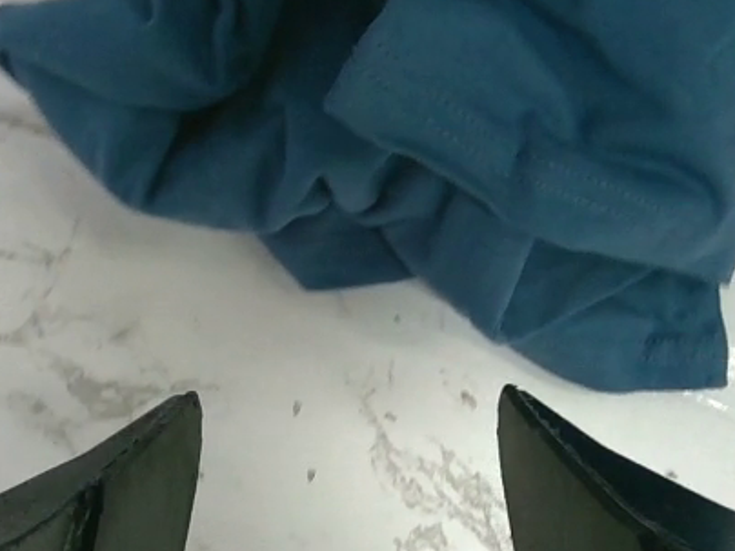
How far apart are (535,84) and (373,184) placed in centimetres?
4.7

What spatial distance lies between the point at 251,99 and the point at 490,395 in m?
0.129

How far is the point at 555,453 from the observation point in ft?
0.353

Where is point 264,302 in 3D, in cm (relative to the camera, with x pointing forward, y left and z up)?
(23.9, 3.5, -0.9)

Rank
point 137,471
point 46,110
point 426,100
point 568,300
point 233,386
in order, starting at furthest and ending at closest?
point 233,386 > point 568,300 > point 46,110 > point 426,100 > point 137,471

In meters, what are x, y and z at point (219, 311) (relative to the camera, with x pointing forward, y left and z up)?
(0.237, 0.050, -0.012)

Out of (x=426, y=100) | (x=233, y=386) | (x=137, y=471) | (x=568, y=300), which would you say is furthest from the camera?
(x=233, y=386)

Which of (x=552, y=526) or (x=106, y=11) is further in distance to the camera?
(x=106, y=11)

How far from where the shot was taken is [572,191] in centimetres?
18.0

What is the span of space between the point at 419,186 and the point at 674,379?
0.119 m

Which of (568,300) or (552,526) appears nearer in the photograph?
(552,526)

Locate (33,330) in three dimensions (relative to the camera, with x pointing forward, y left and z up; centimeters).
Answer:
(22.9, 10.9, -1.8)

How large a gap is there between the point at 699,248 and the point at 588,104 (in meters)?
0.056

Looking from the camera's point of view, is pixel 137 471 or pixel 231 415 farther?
pixel 231 415

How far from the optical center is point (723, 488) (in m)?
0.254

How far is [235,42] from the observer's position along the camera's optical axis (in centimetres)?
17.0

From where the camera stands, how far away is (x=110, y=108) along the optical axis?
0.173m

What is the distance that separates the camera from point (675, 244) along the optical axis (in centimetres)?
19.6

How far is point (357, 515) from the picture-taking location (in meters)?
0.237

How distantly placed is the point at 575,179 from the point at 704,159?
0.035m

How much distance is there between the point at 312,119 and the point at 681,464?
18.2 centimetres

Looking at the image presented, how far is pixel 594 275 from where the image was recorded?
21.6 cm

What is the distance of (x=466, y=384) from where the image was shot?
0.246m
